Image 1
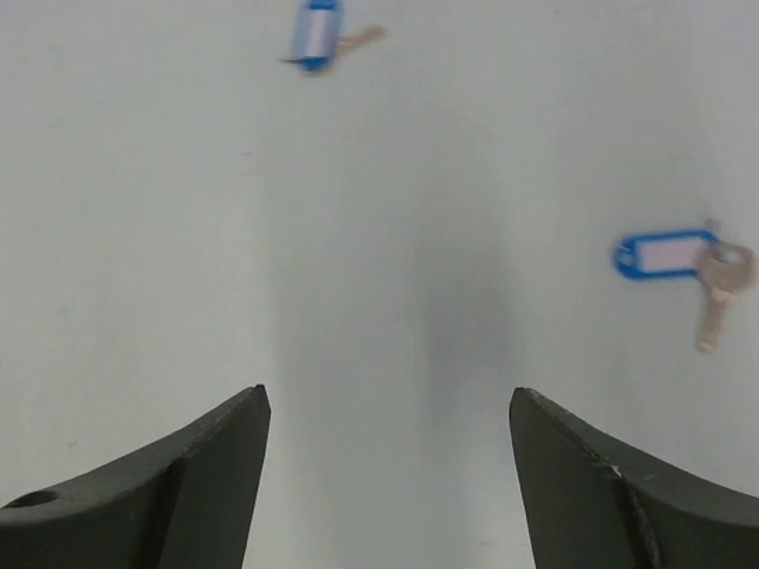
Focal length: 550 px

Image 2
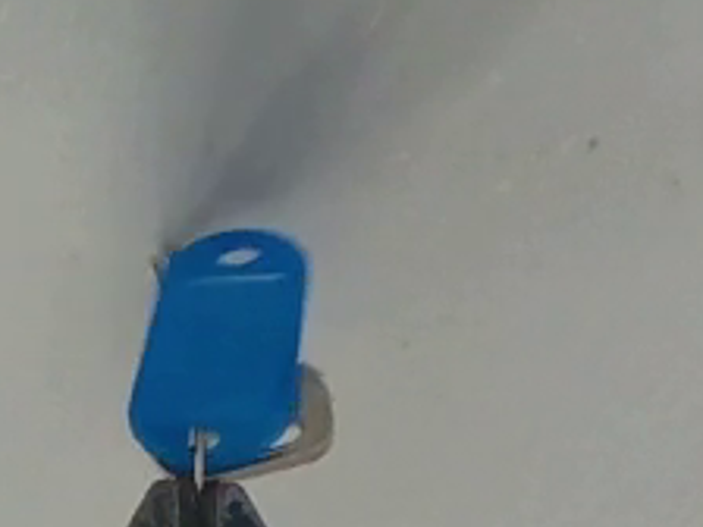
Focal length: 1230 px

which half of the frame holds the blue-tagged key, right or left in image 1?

Right

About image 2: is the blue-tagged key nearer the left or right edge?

Left

